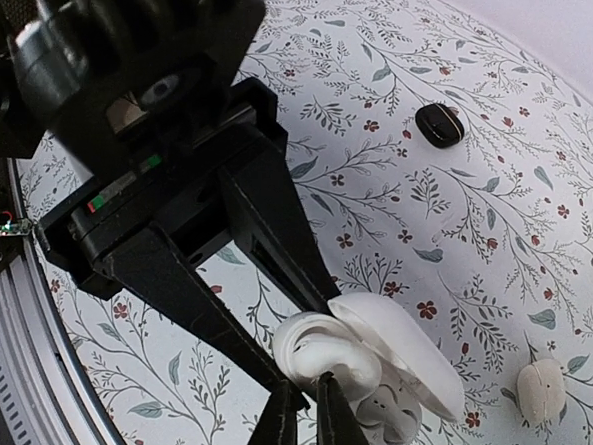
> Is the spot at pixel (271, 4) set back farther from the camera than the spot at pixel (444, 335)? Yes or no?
yes
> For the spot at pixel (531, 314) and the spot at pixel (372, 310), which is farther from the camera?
spot at pixel (531, 314)
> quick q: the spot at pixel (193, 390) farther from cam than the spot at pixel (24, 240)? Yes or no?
no
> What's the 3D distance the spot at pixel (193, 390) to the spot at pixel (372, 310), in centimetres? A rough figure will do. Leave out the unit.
22
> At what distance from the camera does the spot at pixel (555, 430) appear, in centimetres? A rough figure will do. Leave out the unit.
20
